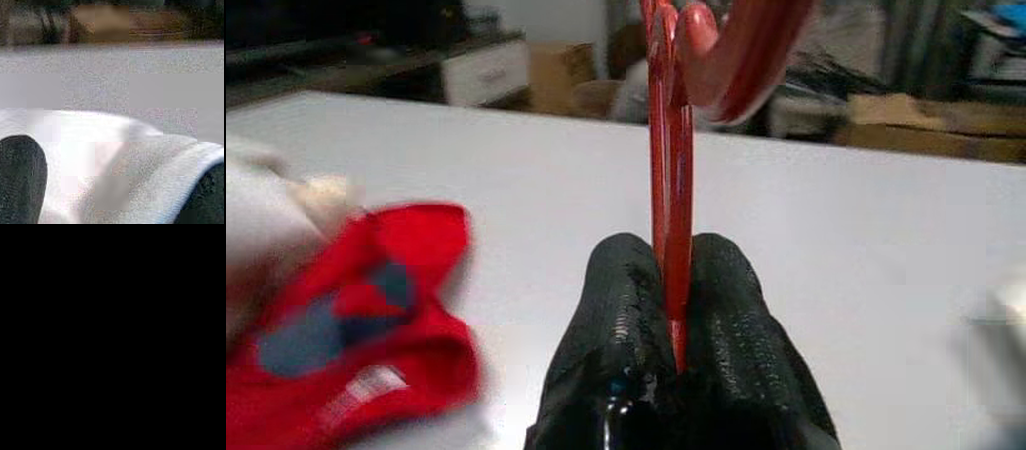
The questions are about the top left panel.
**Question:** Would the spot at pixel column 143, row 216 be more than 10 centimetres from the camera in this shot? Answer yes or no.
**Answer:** no

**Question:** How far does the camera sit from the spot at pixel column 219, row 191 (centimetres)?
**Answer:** 7.3 centimetres

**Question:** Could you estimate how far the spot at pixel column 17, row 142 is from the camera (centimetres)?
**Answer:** 8.2 centimetres

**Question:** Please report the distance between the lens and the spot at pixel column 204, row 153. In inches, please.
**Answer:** 3.1 inches

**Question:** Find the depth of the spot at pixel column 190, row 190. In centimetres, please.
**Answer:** 7.6 centimetres

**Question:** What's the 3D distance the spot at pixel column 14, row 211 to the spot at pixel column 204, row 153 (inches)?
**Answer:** 1.4 inches

